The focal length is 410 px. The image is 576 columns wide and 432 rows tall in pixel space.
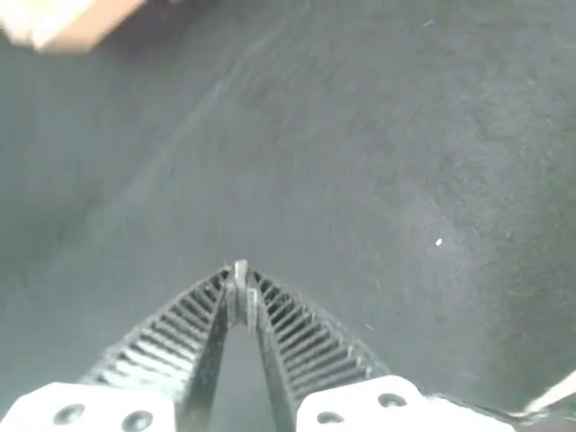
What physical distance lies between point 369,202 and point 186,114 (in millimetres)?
98

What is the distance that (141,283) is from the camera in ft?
0.73

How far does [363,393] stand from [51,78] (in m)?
0.20

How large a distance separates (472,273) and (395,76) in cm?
10.7

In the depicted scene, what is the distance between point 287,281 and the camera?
218mm

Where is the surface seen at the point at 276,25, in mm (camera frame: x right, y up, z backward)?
(-1, 81, -181)

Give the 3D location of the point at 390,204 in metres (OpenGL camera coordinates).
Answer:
(0.055, 0.003, -0.202)

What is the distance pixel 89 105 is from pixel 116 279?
0.299 feet

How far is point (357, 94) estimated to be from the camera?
0.19 m

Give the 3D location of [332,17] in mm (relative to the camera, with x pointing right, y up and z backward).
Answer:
(23, 84, -179)

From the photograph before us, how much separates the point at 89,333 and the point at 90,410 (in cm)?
18.8

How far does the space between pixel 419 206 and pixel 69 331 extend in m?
0.21

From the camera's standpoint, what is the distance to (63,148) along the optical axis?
206 millimetres

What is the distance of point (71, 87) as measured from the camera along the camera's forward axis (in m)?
0.20

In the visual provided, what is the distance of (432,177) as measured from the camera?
0.648 ft

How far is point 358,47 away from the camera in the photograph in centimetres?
18.2

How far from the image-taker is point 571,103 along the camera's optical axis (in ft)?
0.60

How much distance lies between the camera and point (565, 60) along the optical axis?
0.585 feet
